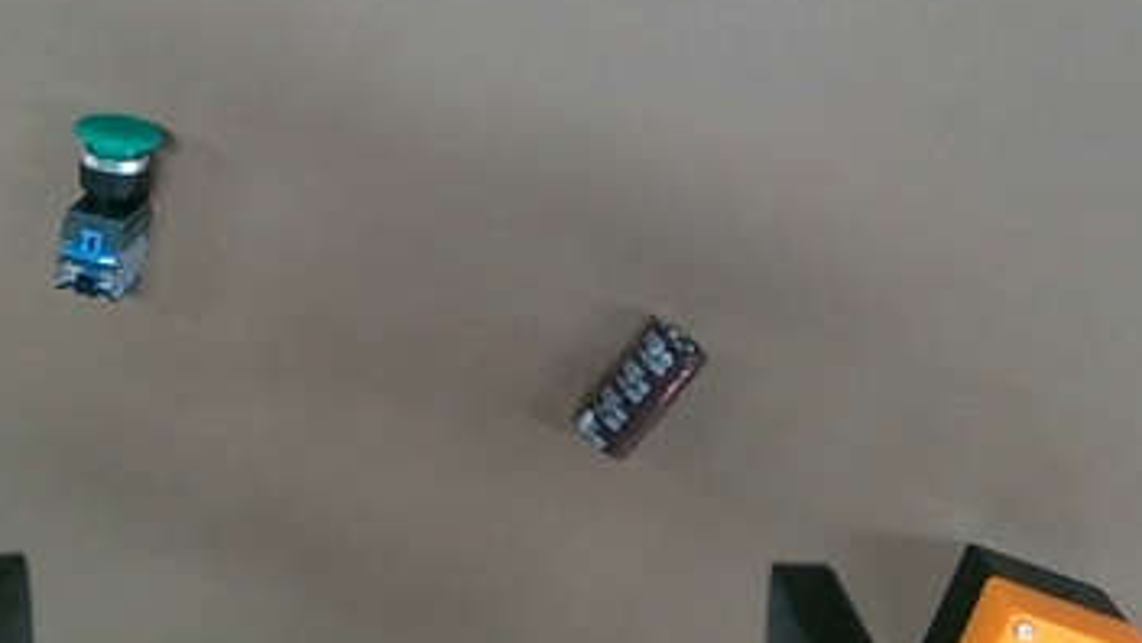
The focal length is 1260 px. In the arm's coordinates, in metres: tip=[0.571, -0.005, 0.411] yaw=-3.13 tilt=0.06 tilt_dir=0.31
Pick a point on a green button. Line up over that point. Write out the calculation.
Green button: at (115, 134)
Spot straight below the gripper: (517, 146)
Gap right in the image ≈ -0.176 m
Gap up in the image ≈ 0.010 m
Image right, in the arm's axes = (cos(yaw), sin(yaw)) = (cos(-3.13), sin(-3.13)) = (-1.000, -0.012)
Image up, in the arm's axes = (-sin(yaw), cos(yaw)) = (0.012, -1.000)
Move = gap right × image right + gap up × image up = -0.176 × (-1.000, -0.012) + 0.010 × (0.012, -1.000) = (0.176, -0.008) m
Target = tip + move = (0.571, -0.005) + (0.176, -0.008) = (0.747, -0.013) m
Distance to move = √(0.176² + (-0.008)²) = 0.176 m
Already lined up (within 0.02 m)? 0.176 ≥ 0.02, so no
